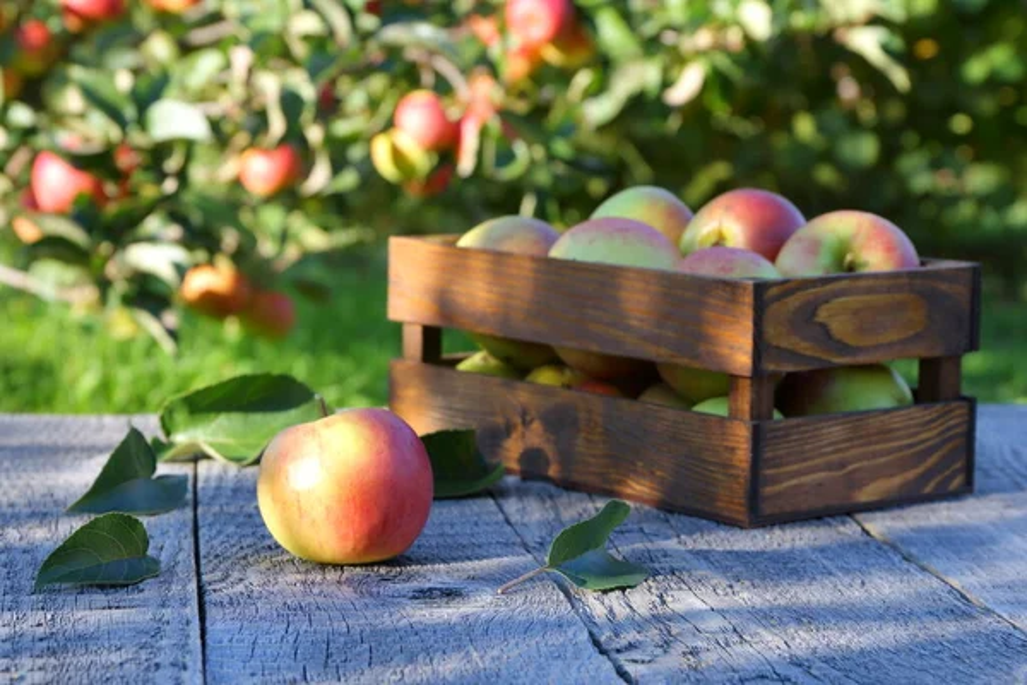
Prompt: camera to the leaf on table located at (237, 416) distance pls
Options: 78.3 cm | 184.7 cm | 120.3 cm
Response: 120.3 cm

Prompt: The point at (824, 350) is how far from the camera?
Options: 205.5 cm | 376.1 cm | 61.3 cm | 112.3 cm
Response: 112.3 cm

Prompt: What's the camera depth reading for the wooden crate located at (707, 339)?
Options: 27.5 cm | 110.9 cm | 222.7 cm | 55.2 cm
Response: 110.9 cm

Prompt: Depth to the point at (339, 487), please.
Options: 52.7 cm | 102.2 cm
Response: 102.2 cm

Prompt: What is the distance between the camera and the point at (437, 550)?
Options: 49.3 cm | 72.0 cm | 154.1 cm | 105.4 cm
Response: 105.4 cm

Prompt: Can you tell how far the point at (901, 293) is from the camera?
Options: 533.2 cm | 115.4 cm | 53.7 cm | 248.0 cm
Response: 115.4 cm

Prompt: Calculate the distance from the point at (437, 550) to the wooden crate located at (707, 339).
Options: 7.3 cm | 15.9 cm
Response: 15.9 cm

